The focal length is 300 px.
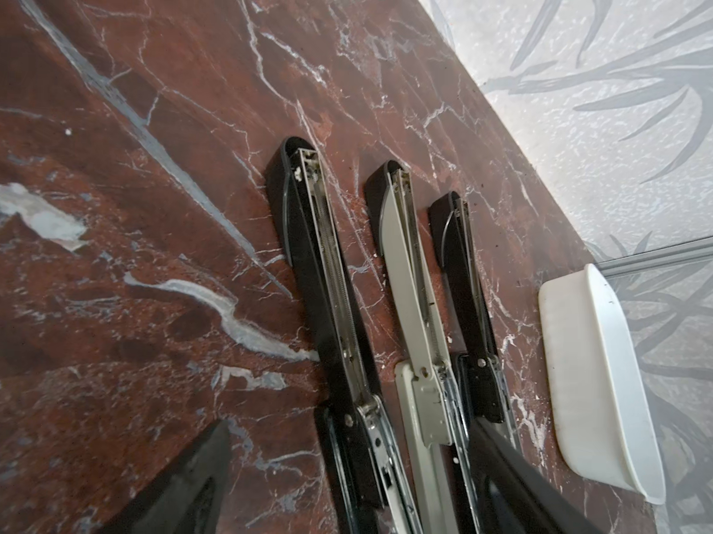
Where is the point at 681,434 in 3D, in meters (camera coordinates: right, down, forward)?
(0.644, 0.310, 0.615)

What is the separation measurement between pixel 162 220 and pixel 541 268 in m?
0.51

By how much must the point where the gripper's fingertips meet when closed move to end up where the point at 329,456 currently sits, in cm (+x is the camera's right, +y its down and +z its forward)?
(-1.1, 4.1, 6.1)

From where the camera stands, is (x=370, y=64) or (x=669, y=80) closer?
(x=370, y=64)

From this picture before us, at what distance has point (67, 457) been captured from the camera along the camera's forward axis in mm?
99

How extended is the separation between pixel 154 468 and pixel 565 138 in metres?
0.72

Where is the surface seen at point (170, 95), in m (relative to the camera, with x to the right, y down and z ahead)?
(-0.097, -0.083, 0.152)

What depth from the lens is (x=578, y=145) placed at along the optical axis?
0.58 metres

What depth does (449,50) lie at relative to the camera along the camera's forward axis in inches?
17.53

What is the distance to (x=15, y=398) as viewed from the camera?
9.4 cm

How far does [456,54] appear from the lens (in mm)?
480

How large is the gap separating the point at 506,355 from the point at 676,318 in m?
0.67

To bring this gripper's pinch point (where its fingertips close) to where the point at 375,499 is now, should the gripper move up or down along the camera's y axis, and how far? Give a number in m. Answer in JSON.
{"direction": "down", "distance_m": 0.053}

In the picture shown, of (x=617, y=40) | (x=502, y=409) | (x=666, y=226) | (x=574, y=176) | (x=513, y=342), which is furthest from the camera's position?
(x=666, y=226)

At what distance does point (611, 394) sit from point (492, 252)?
178mm

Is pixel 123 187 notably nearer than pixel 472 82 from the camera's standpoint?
Yes

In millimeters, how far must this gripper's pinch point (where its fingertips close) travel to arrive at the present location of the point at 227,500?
74

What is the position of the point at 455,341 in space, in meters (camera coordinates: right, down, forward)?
(0.087, 0.062, 0.269)

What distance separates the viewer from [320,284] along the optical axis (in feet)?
0.52

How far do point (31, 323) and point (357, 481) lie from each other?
5.76 inches

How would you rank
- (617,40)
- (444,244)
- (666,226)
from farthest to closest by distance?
(666,226) → (617,40) → (444,244)

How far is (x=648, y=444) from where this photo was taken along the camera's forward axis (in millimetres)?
393

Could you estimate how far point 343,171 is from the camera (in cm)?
22.6

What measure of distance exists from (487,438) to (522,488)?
0.054 feet

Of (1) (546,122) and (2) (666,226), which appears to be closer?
(1) (546,122)

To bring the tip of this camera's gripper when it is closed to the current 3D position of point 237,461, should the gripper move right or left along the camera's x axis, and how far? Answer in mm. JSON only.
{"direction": "left", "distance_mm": 50}

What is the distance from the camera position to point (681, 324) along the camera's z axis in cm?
68.5
